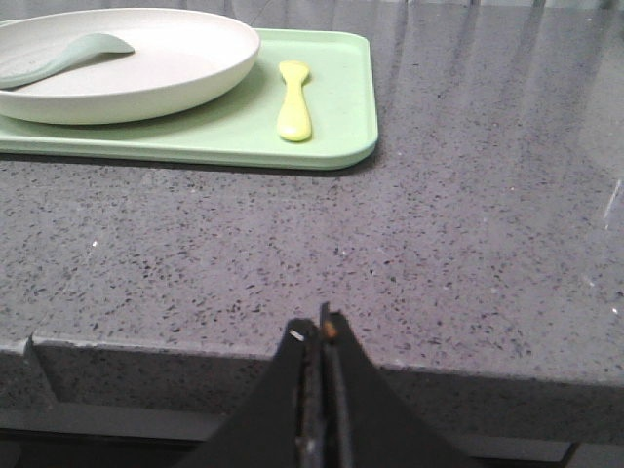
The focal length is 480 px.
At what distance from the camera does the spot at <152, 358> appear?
about 6.9 inches
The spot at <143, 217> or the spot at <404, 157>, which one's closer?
the spot at <143, 217>
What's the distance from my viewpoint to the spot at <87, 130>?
about 12.3 inches
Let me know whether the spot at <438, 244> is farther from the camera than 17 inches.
nope
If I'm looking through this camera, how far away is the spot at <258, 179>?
about 10.7 inches
